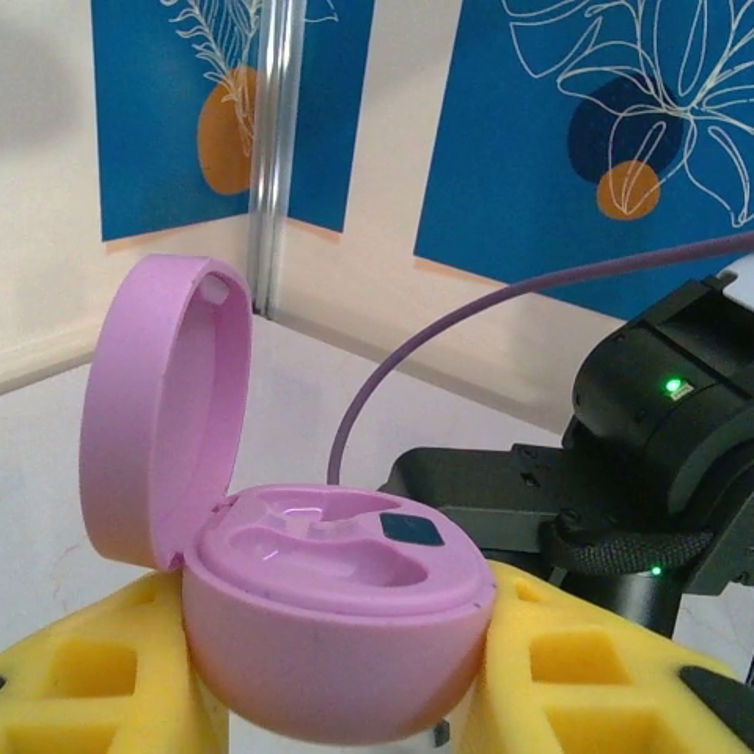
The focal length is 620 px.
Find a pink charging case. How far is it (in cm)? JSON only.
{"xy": [338, 603], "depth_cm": 6.4}
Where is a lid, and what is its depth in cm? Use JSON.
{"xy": [170, 451], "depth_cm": 9.6}
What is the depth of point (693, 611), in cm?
47.7
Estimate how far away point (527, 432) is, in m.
0.69
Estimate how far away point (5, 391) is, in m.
0.66
